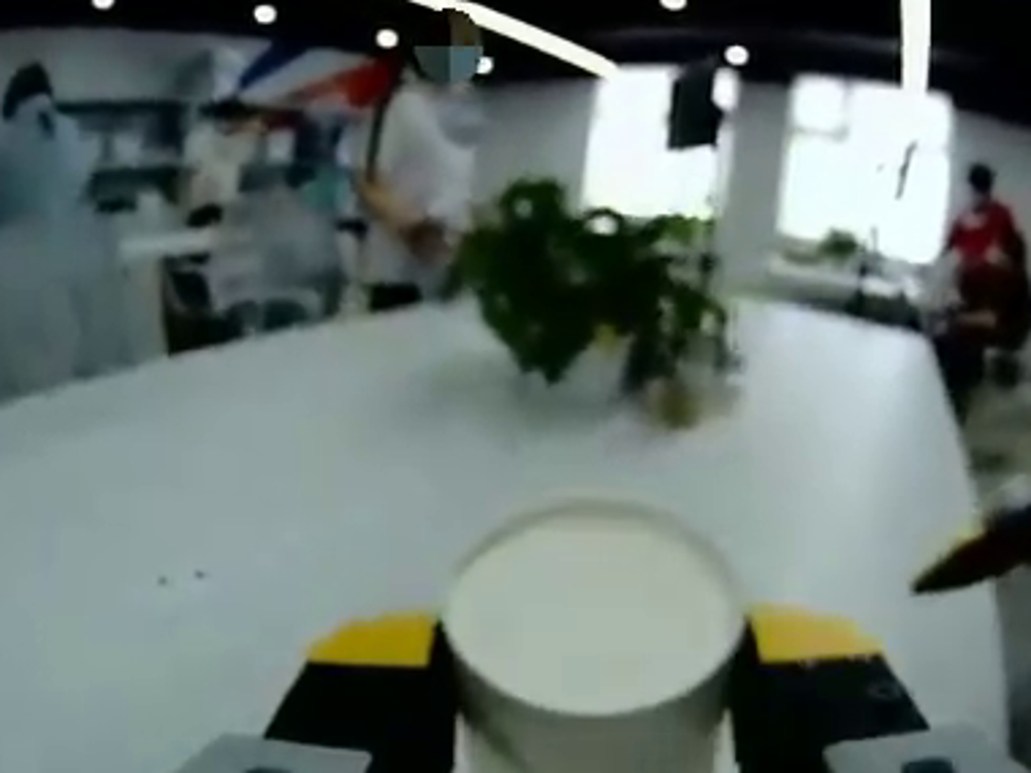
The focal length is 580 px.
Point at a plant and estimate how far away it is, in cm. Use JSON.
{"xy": [562, 280], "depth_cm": 67.1}
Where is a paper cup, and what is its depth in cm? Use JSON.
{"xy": [592, 619], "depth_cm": 8.8}
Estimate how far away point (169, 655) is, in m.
0.284
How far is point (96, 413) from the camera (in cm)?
58.7
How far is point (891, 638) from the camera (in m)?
0.375
